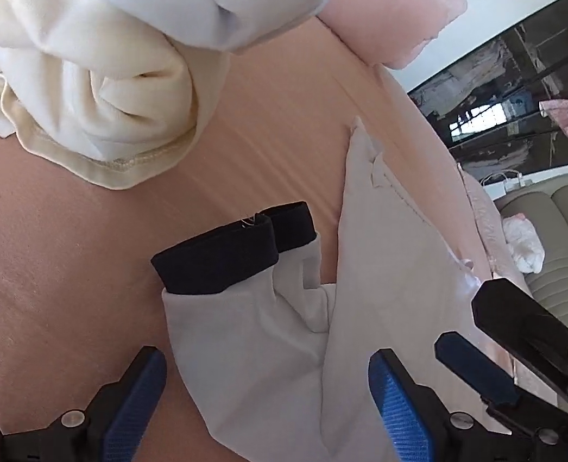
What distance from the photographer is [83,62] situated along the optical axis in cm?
7.6

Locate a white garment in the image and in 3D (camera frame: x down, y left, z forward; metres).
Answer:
[271,380], at (0.061, 0.005, 0.129)

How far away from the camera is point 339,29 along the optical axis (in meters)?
0.732

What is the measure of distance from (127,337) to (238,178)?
113 millimetres

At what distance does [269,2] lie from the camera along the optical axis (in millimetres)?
67

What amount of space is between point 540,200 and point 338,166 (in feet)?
5.138

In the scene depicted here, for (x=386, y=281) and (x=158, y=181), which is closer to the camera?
(x=158, y=181)

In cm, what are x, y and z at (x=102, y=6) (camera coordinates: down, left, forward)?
(-6.3, 4.8, 6.6)

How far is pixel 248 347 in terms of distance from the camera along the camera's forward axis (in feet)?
0.418

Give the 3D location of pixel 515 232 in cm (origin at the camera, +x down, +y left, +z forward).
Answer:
(-1.5, -96.5, 115.6)

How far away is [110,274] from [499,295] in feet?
0.441

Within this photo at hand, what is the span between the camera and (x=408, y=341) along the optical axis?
9.49 inches

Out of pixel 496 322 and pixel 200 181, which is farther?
pixel 200 181

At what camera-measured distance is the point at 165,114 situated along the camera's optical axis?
0.305 ft

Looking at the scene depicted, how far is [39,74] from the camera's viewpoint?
0.083 m

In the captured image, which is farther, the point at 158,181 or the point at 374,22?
the point at 374,22

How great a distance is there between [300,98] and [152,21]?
0.270 meters

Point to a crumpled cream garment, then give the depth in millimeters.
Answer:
[70,97], 93 millimeters

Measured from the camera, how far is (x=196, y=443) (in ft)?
0.325
